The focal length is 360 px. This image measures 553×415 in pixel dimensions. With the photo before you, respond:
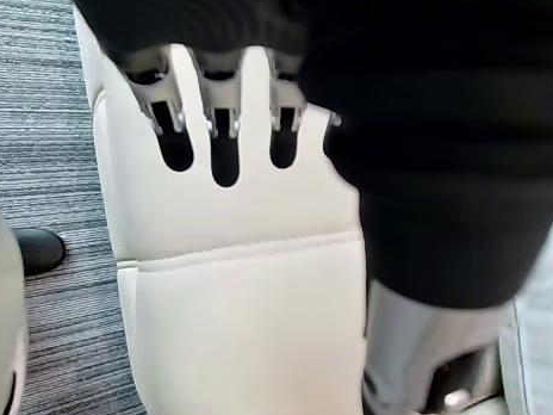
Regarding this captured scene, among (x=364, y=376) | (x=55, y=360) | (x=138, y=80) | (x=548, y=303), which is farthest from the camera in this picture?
(x=55, y=360)

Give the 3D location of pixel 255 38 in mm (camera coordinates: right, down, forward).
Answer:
(-4, -30, 69)

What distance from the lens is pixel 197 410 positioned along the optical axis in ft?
0.822

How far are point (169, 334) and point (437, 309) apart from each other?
0.236 m

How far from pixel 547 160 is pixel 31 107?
65.0cm

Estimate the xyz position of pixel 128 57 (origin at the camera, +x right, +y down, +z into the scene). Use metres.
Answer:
(-0.040, -0.040, 0.101)

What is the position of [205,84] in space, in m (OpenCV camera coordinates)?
(-0.027, -0.046, 0.139)

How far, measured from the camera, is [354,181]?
0.206 ft

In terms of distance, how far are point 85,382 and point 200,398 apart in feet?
1.274

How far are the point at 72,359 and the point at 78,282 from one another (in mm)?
118

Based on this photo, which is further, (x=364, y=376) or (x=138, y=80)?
(x=138, y=80)

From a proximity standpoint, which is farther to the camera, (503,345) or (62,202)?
(62,202)

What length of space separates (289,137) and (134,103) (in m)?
0.153

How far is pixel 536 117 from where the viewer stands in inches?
1.86

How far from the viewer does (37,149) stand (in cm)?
53.7

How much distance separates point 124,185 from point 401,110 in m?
0.259

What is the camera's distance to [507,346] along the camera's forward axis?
0.360 meters

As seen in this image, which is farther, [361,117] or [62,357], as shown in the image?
[62,357]

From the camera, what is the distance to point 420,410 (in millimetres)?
74

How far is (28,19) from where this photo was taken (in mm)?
556

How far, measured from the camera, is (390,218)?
0.059 m

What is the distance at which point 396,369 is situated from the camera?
0.072 metres

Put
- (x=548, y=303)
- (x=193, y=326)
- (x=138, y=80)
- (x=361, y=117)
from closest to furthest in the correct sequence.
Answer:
(x=361, y=117) < (x=138, y=80) < (x=193, y=326) < (x=548, y=303)
